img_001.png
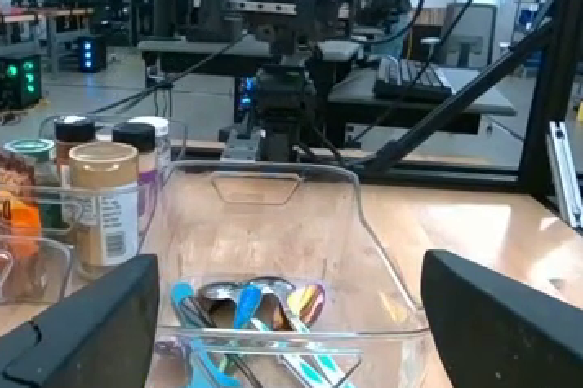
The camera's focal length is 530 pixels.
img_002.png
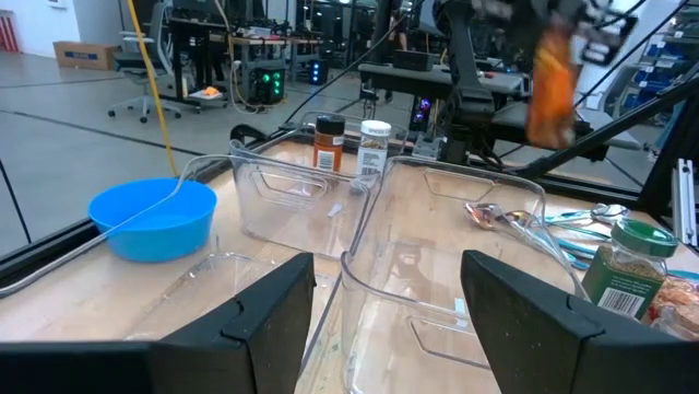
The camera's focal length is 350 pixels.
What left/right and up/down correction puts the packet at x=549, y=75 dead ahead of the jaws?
Move the gripper 22.3 centimetres to the right and 5.3 centimetres up.
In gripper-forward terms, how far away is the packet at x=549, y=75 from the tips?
The packet at x=549, y=75 is 34.9 centimetres ahead.
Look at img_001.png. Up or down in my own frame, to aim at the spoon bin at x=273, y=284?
Go down to aim at the spoon bin at x=273, y=284.
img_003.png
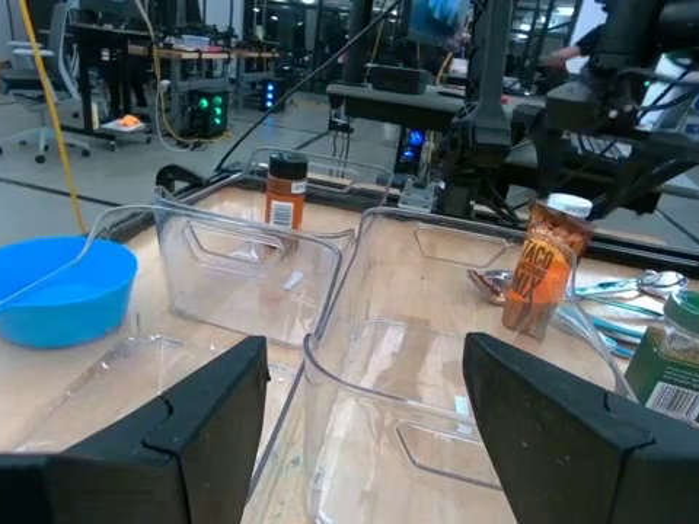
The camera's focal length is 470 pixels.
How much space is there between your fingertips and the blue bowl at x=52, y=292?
37.1 centimetres away.
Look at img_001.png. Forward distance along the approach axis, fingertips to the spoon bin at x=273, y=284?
28.5 centimetres along the approach axis.
